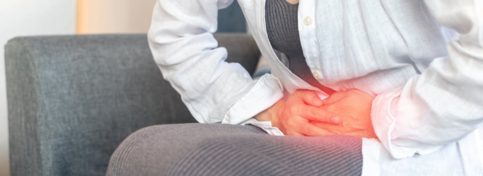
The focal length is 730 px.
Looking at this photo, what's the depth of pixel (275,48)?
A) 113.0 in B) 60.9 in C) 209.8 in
B
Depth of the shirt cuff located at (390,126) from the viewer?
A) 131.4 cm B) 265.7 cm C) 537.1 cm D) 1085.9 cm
A
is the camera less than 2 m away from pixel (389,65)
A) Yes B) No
A
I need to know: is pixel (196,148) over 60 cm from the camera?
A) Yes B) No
A
